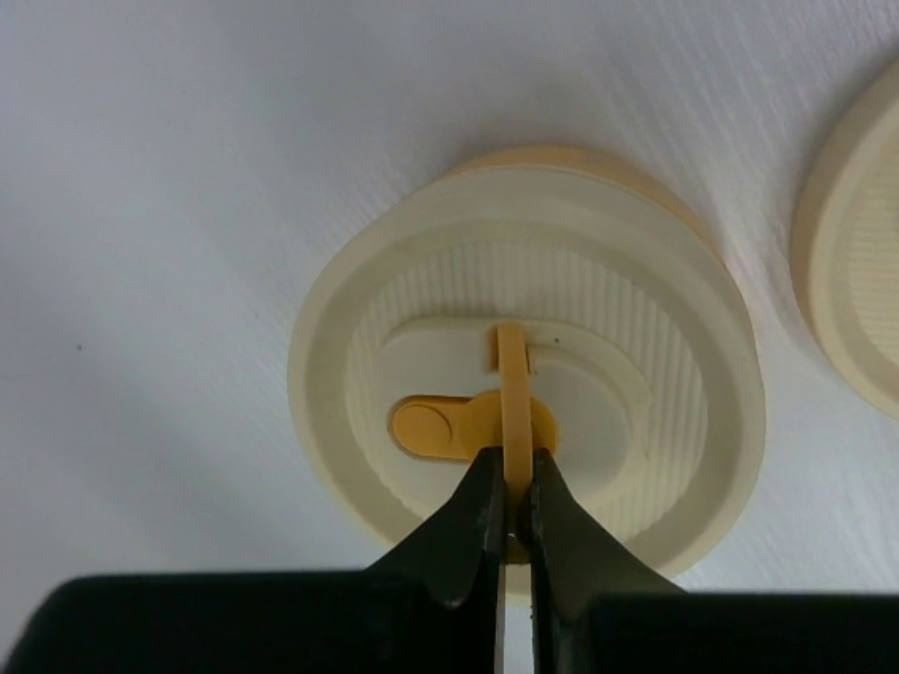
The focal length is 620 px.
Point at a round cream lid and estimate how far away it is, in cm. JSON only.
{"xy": [555, 239], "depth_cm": 12.8}
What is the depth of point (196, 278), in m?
0.222
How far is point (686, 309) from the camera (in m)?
0.132
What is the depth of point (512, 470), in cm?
12.5
